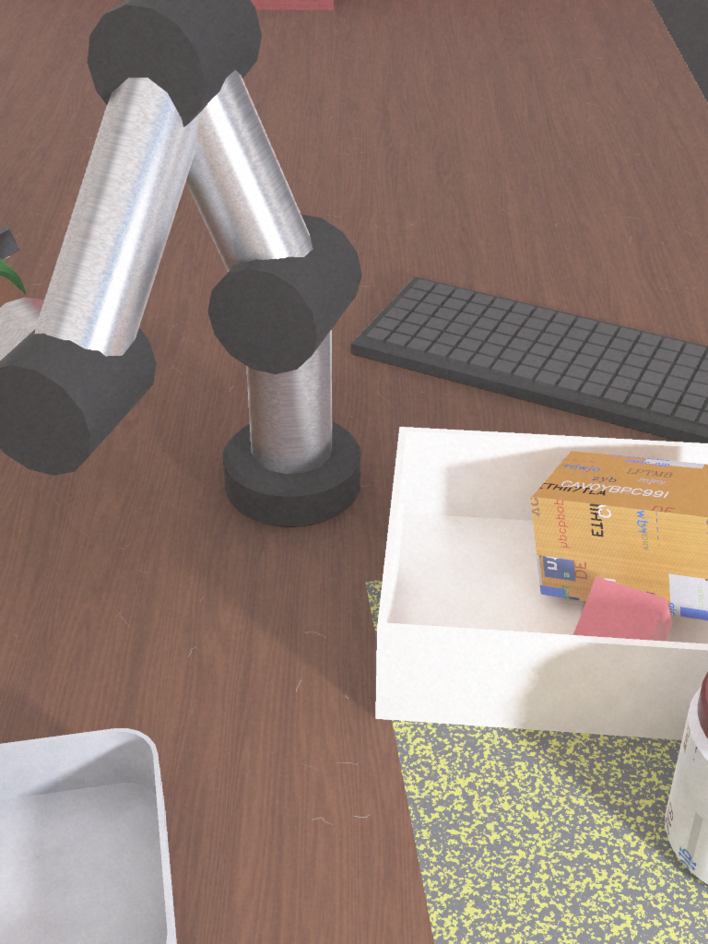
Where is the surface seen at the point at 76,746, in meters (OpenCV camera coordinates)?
(-0.153, 0.151, 0.722)

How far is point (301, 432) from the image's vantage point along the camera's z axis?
90.7cm

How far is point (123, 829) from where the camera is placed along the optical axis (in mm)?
721

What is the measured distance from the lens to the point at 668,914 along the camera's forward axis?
68.3 cm

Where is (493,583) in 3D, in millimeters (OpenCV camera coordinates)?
(94, 75, 883)

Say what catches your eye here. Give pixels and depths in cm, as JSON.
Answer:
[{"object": "keyboard", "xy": [545, 358], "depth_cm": 108.3}]

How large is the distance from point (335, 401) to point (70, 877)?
1.561 feet

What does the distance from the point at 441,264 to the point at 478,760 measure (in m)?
0.607

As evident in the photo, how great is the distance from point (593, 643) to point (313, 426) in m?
0.269

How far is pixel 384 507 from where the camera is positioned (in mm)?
953

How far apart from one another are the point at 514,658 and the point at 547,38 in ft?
4.038

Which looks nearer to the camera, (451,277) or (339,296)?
(339,296)

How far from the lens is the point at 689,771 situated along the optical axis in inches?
26.47

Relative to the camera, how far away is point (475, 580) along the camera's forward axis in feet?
2.904

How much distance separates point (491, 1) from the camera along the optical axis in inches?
74.01

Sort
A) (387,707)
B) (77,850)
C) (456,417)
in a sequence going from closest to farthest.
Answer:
(77,850) < (387,707) < (456,417)

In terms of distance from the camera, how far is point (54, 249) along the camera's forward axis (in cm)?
127.1

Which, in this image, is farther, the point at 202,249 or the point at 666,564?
the point at 202,249
